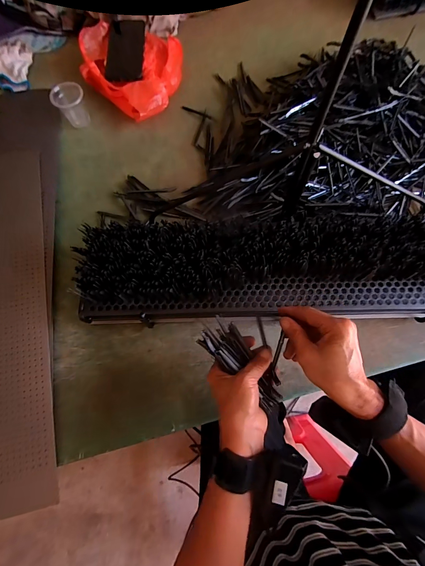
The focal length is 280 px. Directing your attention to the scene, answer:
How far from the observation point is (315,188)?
50.7cm

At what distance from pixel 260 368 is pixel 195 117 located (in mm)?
541

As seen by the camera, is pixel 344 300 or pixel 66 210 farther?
pixel 66 210

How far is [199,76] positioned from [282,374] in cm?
65.9

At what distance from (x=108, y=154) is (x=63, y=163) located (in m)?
0.092

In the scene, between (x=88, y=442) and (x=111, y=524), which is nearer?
(x=88, y=442)

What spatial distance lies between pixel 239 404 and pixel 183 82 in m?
0.682

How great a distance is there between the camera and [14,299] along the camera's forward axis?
18.34 inches

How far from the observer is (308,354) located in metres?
0.303

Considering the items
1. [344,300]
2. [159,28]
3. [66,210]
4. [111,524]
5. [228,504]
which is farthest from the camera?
[111,524]

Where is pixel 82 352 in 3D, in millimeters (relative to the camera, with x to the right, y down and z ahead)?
(-210, 113, 455)

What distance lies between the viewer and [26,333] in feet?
1.482

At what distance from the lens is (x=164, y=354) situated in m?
0.452

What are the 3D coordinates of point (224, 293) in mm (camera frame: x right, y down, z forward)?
(18, 16, 411)

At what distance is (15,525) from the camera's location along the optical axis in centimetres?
83.6

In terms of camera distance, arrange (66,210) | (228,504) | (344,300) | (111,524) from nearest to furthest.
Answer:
(228,504) < (344,300) < (66,210) < (111,524)

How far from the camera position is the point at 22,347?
17.43 inches

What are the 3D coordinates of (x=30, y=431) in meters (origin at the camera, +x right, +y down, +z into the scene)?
(-0.263, 0.214, 0.406)

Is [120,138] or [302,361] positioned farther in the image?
[120,138]

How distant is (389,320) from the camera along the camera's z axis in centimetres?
45.6

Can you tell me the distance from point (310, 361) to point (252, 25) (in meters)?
0.813

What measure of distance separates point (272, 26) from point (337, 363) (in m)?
0.811

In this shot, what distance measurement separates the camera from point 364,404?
0.928 ft
